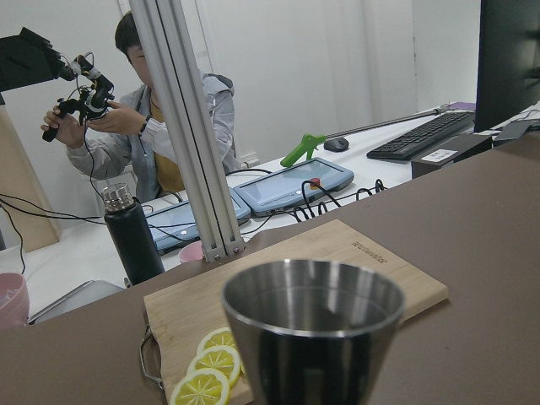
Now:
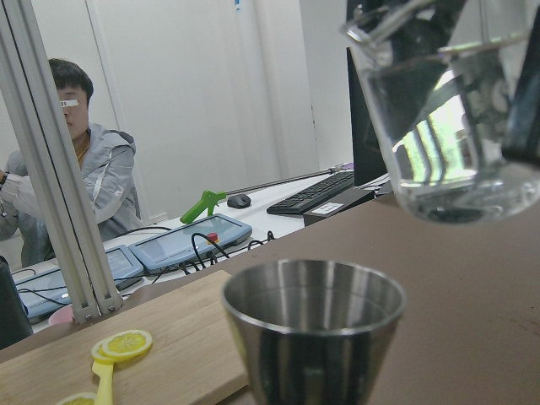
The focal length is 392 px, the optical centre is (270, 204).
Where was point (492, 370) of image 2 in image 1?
out of view
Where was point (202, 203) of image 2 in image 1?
[302, 147]
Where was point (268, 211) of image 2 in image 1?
[369, 155]
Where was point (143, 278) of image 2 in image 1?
[250, 220]
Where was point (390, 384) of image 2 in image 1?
[530, 350]
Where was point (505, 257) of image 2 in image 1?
out of view
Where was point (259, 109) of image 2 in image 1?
[353, 42]
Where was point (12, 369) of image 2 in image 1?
[162, 299]
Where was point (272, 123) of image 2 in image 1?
[368, 57]
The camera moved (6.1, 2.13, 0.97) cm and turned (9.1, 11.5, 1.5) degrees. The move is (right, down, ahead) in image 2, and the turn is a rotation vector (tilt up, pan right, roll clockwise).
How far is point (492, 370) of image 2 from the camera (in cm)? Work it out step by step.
In image 1: out of view, so can't triangulate
Estimated depth: about 37.8 cm
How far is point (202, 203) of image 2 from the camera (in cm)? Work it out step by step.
In image 1: (302, 147)
Lens distortion: small
Without the rotation = (302, 147) rotated by (-9.1, -11.5, -1.5) degrees = (222, 210)
Disparity in x = 222 - 202 = 20 px
Pixels from centre = 222 - 270 = -48 px
Depth = (focal length * move right - pixels from centre * move ahead) / disparity = (392 * 6.1 - (-48) * 0.97) / 20 = (2391.2 - (-46.56)) / 20 = 2437.76 / 20 = 121.9 cm
